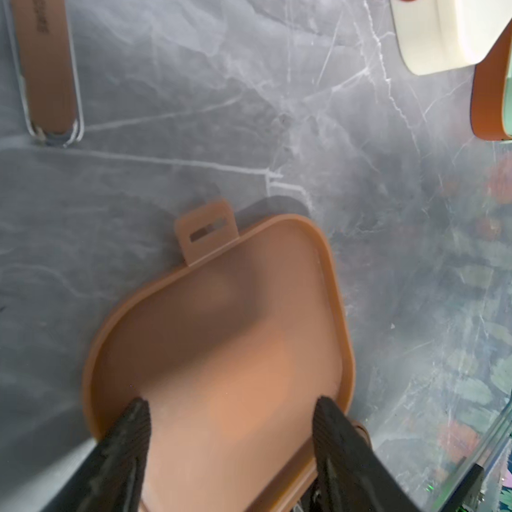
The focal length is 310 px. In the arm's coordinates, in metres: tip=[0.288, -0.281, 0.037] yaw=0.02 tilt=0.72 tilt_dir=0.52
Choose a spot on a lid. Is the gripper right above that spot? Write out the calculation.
Lid: pixel (230, 324)
Going straight down, the gripper lands at: (204, 382)
Error right in the picture ≈ 0.011 m
Error up in the picture ≈ 0.018 m
Picture right, in the arm's axes = (cos(yaw), sin(yaw)) = (cos(0.02), sin(0.02)) = (1.000, 0.020)
Picture up, in the arm's axes = (-sin(yaw), cos(yaw)) = (-0.020, 1.000)
Move = error right · picture right + error up · picture up = 0.011 · (1.000, 0.020) + 0.018 · (-0.020, 1.000) = (0.011, 0.018) m
Goal = tip + move = (0.288, -0.281) + (0.011, 0.018) = (0.299, -0.263) m
Length of the move = √(0.011² + 0.018²) = 0.021 m
Lined up (within 0.02 m)? 0.021 ≥ 0.02, so no
